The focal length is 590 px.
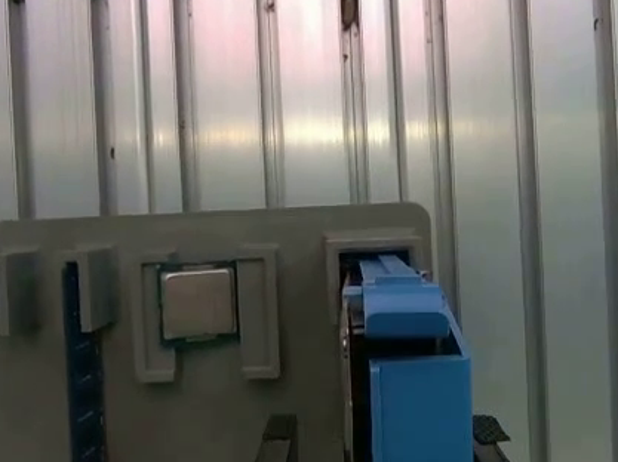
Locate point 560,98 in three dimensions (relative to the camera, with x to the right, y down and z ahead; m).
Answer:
(0.120, -0.063, 0.271)

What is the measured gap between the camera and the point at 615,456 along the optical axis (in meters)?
0.275

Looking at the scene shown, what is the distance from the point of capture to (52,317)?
0.280 meters

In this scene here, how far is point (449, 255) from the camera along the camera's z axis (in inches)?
10.91

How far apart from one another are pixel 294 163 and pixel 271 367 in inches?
3.72

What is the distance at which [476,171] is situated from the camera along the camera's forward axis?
0.275m

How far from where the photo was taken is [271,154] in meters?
0.282

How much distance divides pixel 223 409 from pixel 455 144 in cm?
16.5

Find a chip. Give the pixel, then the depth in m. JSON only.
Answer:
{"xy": [197, 302], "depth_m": 0.266}

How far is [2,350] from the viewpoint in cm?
28.3

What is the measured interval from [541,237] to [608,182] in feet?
0.137

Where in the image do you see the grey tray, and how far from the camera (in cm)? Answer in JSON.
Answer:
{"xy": [49, 444], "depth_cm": 28.3}

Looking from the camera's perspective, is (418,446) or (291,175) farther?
(291,175)

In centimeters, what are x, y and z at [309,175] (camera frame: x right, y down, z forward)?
(0.0, -2.6, 27.9)

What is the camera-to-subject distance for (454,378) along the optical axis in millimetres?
118

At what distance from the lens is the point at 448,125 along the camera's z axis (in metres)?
0.275

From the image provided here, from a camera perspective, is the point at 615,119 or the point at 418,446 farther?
the point at 615,119

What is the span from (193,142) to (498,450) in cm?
20.6

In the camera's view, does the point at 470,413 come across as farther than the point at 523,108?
No
